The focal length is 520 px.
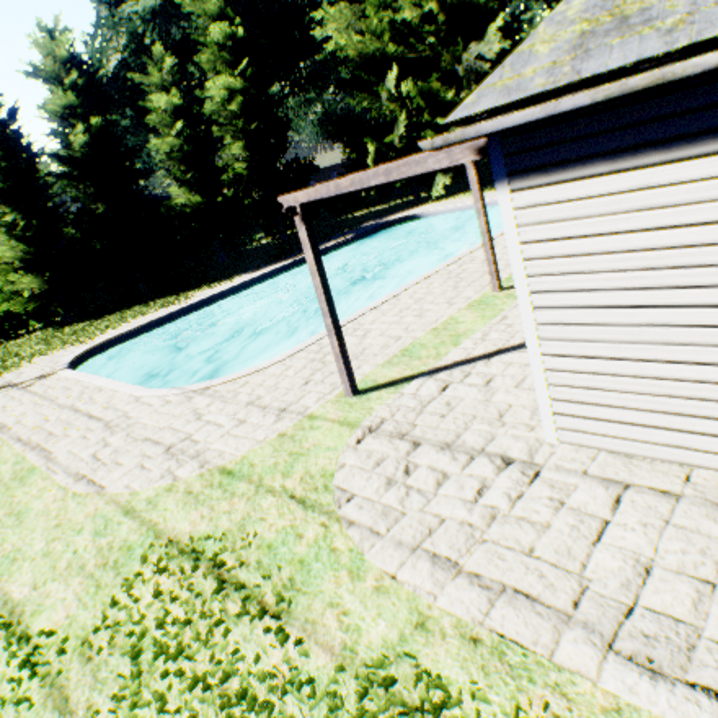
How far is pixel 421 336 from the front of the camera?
9.93m

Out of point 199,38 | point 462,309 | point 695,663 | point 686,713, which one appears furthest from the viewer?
point 199,38

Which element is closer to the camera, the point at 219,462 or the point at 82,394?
the point at 219,462

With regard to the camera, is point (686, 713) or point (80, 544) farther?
point (80, 544)

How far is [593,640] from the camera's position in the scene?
150 inches

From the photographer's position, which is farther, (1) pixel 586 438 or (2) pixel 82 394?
(2) pixel 82 394

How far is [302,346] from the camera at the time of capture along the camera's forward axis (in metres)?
11.0

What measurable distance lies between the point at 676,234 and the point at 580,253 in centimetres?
73

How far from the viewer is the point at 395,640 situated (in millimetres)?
4113

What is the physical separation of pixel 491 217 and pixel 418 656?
24385 mm

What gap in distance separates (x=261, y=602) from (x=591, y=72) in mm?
5037

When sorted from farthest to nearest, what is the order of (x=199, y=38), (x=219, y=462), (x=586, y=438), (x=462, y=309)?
(x=199, y=38) → (x=462, y=309) → (x=219, y=462) → (x=586, y=438)

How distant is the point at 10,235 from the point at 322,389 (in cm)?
2050

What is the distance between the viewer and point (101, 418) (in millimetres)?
10026

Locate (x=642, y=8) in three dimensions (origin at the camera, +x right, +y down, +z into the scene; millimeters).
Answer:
(2091, -2629, 3911)

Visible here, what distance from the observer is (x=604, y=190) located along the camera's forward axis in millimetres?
4484

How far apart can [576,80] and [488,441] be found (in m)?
3.76

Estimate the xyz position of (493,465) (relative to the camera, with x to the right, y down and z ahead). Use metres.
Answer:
(1.35, 1.07, 5.79)

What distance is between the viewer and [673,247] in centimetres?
439

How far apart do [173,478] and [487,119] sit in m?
5.81

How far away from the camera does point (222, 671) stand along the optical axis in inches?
161

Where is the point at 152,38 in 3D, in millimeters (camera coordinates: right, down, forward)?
(-14878, -23110, 33845)

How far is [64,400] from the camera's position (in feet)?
38.8
